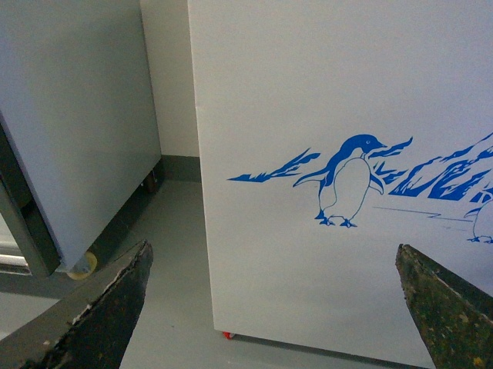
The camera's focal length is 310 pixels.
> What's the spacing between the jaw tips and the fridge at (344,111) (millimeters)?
265 mm from the fingertips.
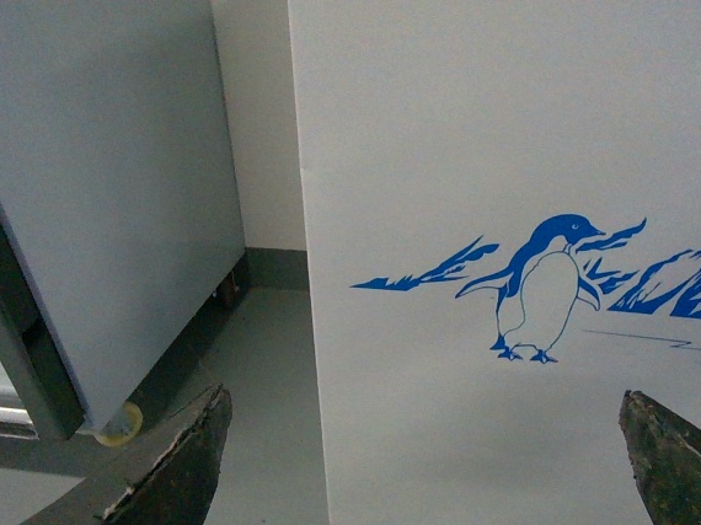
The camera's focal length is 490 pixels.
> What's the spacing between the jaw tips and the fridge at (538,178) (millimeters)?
266 mm from the fingertips.
